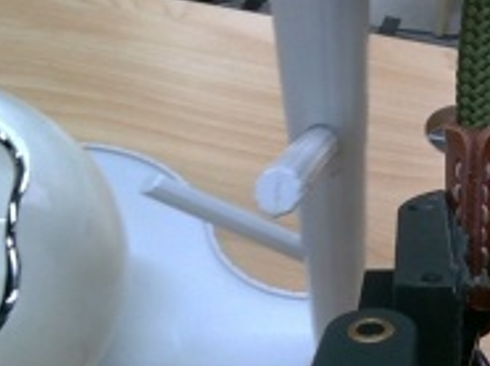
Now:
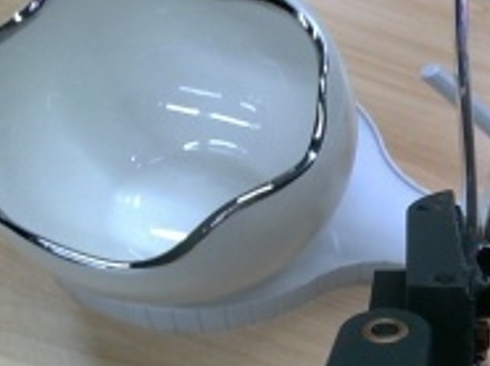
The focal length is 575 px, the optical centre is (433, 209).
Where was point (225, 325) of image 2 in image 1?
out of view
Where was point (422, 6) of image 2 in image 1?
hidden
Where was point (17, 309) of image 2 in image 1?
out of view
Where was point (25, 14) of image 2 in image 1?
out of view
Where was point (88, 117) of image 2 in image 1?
out of view
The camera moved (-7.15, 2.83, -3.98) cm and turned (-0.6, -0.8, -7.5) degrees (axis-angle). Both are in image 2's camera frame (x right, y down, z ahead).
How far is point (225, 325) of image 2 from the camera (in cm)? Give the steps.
Same point in image 1: out of view, so can't triangulate
Estimated depth ≈ 23.8 cm
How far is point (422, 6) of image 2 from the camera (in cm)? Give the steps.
Same point in image 1: hidden, so can't triangulate
Estimated depth ≈ 42.5 cm
